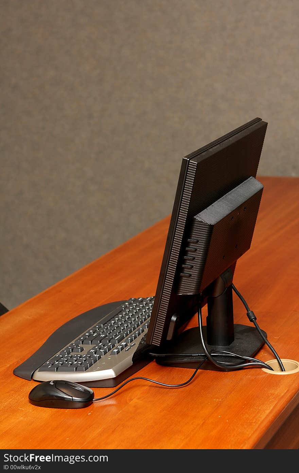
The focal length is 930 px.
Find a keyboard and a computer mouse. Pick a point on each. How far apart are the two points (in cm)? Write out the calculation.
Keyboard: pixel (102, 348), depth ≈ 157.1 cm
Computer mouse: pixel (61, 395), depth ≈ 144.4 cm
Difference in the image plane ≈ 8.2 cm
Depth difference = 157.1 − 144.4 = 12.7 cm
Distance = √(difference in the image plane² + depth difference²) = √(8.2² + 12.7²) = 15.1 cm
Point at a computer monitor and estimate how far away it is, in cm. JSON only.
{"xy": [209, 246], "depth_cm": 144.1}
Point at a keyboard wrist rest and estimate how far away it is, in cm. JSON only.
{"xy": [65, 337], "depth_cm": 166.7}
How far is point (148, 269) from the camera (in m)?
2.074
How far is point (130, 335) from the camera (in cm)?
162.8
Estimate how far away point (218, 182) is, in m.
1.479
